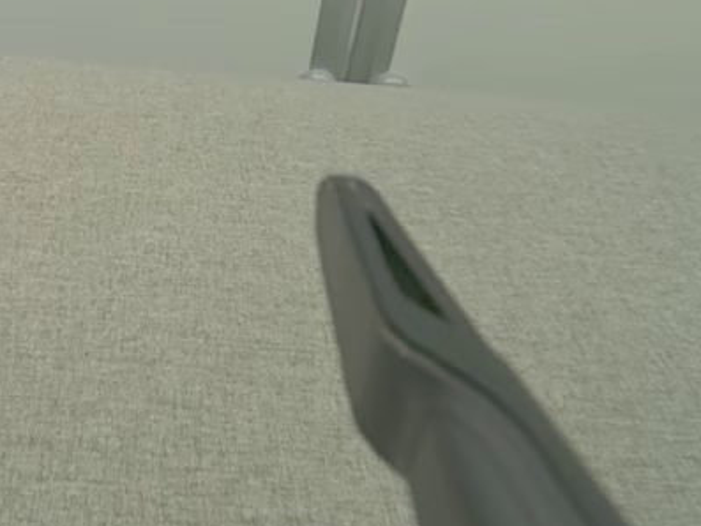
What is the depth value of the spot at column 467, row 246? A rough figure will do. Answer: ~36 centimeters
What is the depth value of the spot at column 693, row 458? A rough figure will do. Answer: ~29 centimeters
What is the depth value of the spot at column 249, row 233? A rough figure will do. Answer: ~33 centimeters
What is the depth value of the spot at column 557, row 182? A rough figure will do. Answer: ~42 centimeters
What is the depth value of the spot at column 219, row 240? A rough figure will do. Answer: ~33 centimeters
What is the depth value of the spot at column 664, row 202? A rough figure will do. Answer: ~42 centimeters
